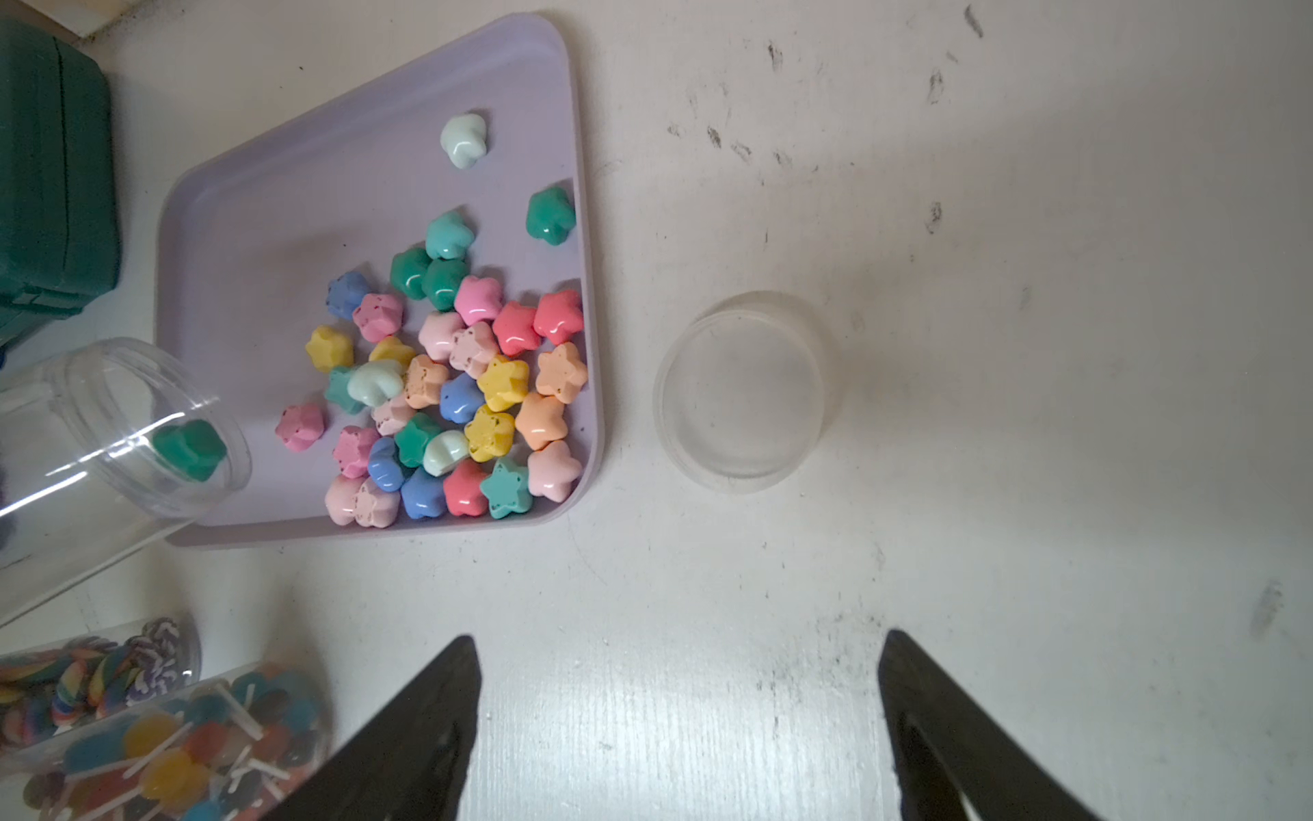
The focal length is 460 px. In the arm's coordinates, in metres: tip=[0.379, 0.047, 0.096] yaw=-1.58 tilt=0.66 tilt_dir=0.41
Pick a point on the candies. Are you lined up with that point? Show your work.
Candies: at (455, 384)
Going straight down, the gripper lands at: (739, 571)
Gap right in the picture ≈ -0.129 m
Gap up in the picture ≈ 0.072 m
Picture right, in the arm's axes = (cos(yaw), sin(yaw)) = (cos(-1.58), sin(-1.58)) = (-0.009, -1.000)
Picture up, in the arm's axes = (-sin(yaw), cos(yaw)) = (1.000, -0.009)
Move = gap right · picture right + gap up · picture up = -0.129 · (-0.009, -1.000) + 0.072 · (1.000, -0.009) = (0.073, 0.128) m
Target = tip + move = (0.379, 0.047) + (0.073, 0.128) = (0.452, 0.175) m
Distance to move = √(0.073² + 0.128²) = 0.147 m
Lined up (within 0.02 m)? 0.147 ≥ 0.02, so no
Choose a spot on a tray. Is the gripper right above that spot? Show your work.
Tray: at (234, 235)
Going straight down, the gripper lands at: (739, 571)
Gap right in the picture ≈ -0.326 m
Gap up in the picture ≈ 0.174 m
Picture right, in the arm's axes = (cos(yaw), sin(yaw)) = (cos(-1.58), sin(-1.58)) = (-0.009, -1.000)
Picture up, in the arm's axes = (-sin(yaw), cos(yaw)) = (1.000, -0.009)
Move = gap right · picture right + gap up · picture up = -0.326 · (-0.009, -1.000) + 0.174 · (1.000, -0.009) = (0.177, 0.324) m
Target = tip + move = (0.379, 0.047) + (0.177, 0.324) = (0.556, 0.371) m
Distance to move = √(0.177² + 0.324²) = 0.369 m
Lined up (within 0.02 m)? 0.369 ≥ 0.02, so no
